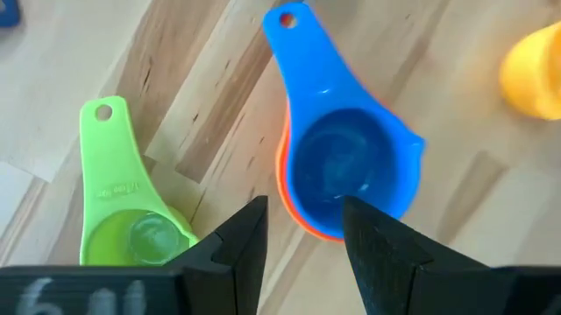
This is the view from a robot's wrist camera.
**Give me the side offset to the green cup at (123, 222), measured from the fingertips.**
0.114 m left

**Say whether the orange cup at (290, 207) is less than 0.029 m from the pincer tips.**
no

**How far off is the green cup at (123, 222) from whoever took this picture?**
0.183 m

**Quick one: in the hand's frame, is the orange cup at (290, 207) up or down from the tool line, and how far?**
0.024 m down

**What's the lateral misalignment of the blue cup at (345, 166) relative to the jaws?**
0.032 m right

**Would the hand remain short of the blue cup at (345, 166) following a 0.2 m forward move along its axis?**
no

